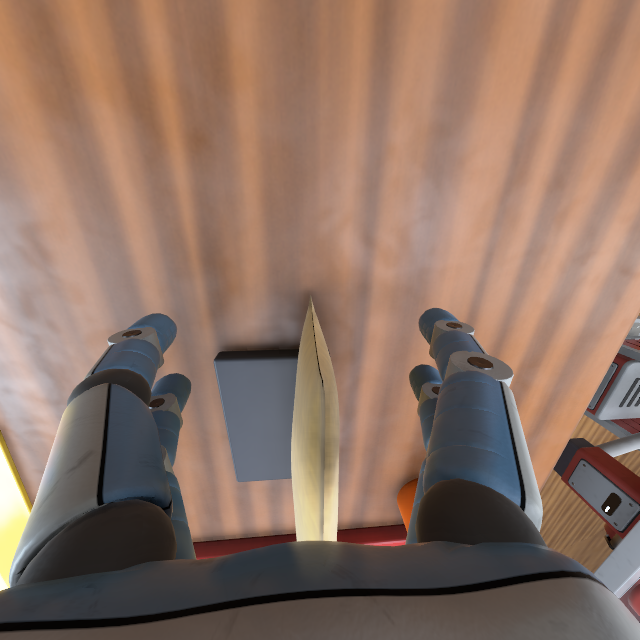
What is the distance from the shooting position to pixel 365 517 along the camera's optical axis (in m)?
0.287

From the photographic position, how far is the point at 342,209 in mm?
155

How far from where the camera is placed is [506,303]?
0.190 m

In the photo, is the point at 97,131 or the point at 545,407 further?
the point at 545,407

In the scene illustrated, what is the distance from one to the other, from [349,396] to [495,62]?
0.244m

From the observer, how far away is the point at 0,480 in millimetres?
217

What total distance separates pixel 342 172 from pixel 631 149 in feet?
0.638

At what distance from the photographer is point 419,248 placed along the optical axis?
16.8cm

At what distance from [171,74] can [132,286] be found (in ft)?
0.416

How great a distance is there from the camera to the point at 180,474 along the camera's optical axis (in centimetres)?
23.6

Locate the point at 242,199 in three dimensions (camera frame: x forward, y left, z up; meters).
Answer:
(0.149, 0.050, 0.077)

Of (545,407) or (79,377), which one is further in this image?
(545,407)

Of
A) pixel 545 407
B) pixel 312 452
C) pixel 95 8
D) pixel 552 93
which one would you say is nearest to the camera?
pixel 312 452

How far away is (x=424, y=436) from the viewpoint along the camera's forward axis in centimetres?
10.2

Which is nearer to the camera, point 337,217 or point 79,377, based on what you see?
point 337,217

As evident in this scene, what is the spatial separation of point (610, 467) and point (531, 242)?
59.3 centimetres

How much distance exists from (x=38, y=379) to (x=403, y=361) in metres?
0.300

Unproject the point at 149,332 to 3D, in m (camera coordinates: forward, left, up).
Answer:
(0.099, 0.073, -0.005)

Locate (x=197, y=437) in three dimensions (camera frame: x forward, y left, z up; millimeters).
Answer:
(220, 116, -112)

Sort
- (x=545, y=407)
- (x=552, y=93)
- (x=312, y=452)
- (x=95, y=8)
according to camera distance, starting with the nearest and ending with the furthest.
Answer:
(x=312, y=452), (x=95, y=8), (x=552, y=93), (x=545, y=407)

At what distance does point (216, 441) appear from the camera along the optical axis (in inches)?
8.78

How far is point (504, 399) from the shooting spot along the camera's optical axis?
0.060 metres

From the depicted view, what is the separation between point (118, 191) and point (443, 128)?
0.204 meters
